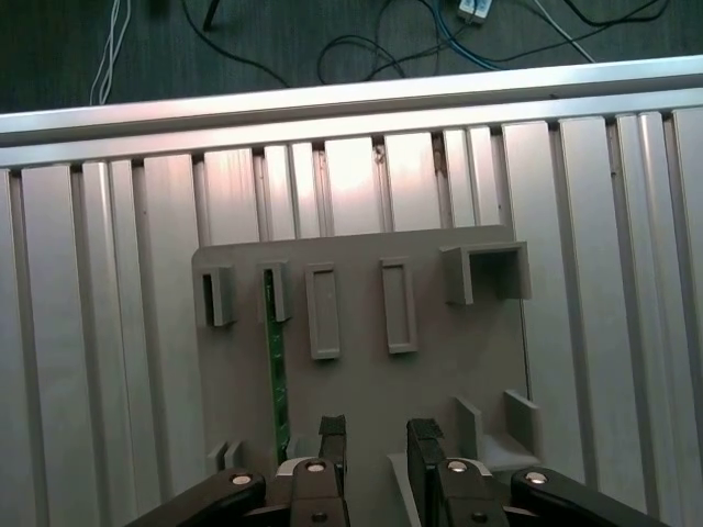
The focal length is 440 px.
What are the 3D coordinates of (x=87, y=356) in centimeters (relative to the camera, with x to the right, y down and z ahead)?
(-16.9, 5.6, 27.8)

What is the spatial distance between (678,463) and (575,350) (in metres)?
0.102

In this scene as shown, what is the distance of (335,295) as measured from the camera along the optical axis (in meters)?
0.269

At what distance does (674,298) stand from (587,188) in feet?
0.310

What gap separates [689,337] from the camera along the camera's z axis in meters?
0.289

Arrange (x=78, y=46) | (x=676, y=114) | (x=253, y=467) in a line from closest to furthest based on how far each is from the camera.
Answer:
1. (x=253, y=467)
2. (x=676, y=114)
3. (x=78, y=46)

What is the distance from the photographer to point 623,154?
29.2cm

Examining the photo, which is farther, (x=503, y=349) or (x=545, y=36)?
(x=545, y=36)

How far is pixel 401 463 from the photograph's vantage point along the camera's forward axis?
265mm

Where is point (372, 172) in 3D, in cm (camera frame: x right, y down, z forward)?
(1.5, -6.4, 28.7)

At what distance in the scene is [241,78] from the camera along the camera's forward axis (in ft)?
3.684

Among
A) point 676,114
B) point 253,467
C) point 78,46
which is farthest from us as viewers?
point 78,46

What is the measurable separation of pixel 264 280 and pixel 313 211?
0.200 ft

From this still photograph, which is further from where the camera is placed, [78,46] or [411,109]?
[78,46]

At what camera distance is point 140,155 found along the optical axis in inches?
11.22

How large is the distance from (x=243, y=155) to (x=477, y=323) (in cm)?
18.7

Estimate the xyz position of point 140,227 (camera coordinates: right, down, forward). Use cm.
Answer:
(-13.8, -2.8, 28.5)

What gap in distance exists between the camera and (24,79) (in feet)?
3.671

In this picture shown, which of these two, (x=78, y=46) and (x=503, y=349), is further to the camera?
(x=78, y=46)

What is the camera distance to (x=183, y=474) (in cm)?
27.7

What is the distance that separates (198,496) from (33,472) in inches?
10.20

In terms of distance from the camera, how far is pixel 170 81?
3.675ft

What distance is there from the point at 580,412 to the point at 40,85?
1393 mm
